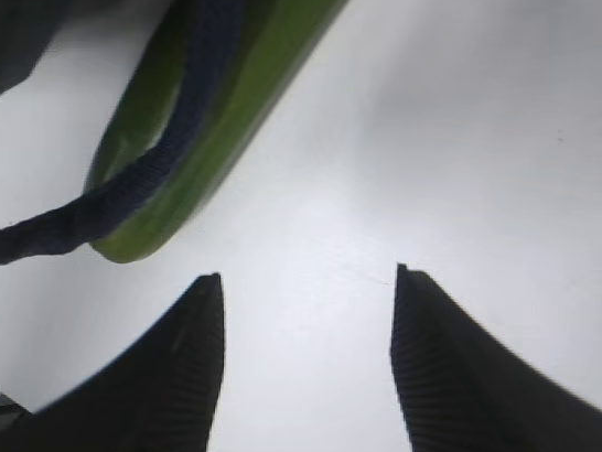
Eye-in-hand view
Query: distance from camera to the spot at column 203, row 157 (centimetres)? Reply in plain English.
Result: Relative to the camera, the spot at column 203, row 157 sits at a depth of 18.6 centimetres.
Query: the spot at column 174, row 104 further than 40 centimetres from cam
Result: No
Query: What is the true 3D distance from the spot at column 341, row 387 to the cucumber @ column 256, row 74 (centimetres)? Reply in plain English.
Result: Straight-line distance, the spot at column 341, row 387 to the cucumber @ column 256, row 74: 13.8 centimetres.
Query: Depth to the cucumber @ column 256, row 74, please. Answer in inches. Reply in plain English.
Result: The cucumber @ column 256, row 74 sits 6.9 inches from the camera.
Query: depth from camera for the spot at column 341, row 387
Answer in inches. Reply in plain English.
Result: Along the camera's viewing axis, the spot at column 341, row 387 is 9.3 inches out.
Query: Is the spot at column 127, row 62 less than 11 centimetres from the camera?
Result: No
